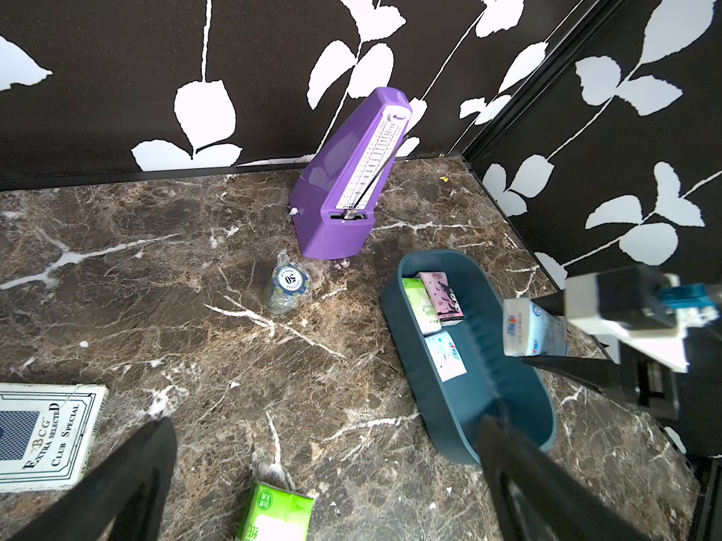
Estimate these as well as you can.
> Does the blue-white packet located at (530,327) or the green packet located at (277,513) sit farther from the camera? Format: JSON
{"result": "blue-white packet"}
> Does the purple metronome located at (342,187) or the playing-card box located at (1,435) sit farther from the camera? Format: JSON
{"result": "purple metronome"}
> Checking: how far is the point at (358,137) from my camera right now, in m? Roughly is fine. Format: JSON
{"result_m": 0.32}
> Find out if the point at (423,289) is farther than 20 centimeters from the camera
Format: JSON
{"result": true}
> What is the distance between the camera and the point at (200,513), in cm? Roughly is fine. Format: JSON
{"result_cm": 24}
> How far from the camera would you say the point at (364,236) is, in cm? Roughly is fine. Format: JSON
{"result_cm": 41}
